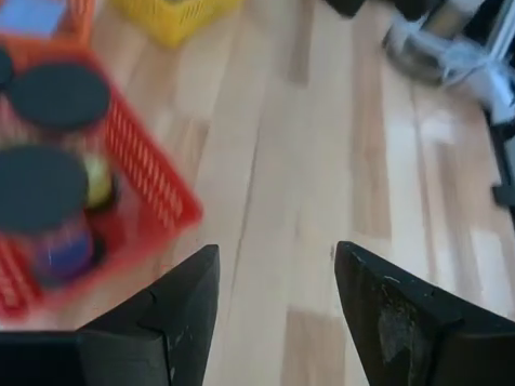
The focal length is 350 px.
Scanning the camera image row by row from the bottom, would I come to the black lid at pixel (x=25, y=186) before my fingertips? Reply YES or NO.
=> NO.
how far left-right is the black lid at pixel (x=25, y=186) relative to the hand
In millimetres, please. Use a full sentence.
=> The left/right gap between the gripper fingers and the black lid at pixel (x=25, y=186) measures 103 millimetres left.
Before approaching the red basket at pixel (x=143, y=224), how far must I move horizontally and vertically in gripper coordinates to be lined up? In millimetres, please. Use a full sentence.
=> The in-plane displacement from the gripper axis to the red basket at pixel (x=143, y=224) amounts to 88 millimetres left and 51 millimetres down.
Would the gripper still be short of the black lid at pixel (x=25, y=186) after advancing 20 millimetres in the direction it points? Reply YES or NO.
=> YES
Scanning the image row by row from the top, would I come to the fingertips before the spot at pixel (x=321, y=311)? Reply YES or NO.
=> YES.
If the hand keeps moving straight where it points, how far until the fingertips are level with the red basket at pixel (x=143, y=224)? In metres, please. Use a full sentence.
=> The approach depth from the fingertips to the red basket at pixel (x=143, y=224) is about 0.134 metres.
